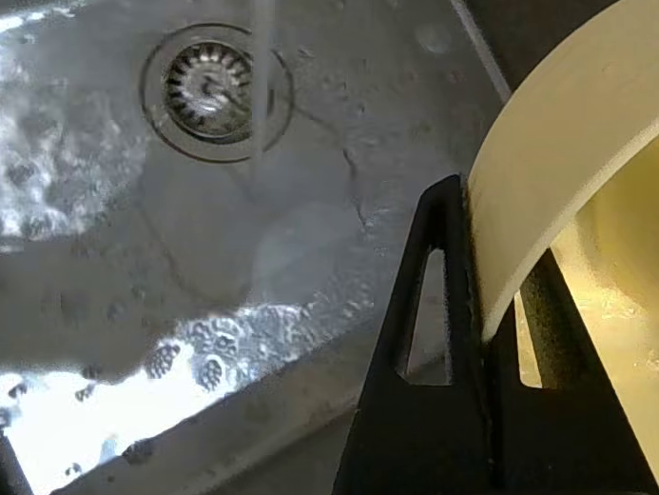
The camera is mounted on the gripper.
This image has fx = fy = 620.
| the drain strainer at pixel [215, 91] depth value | 51.1 centimeters |
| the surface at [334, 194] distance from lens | 51.1 centimeters |
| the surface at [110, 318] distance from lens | 47.0 centimeters |
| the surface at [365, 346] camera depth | 49.5 centimeters |
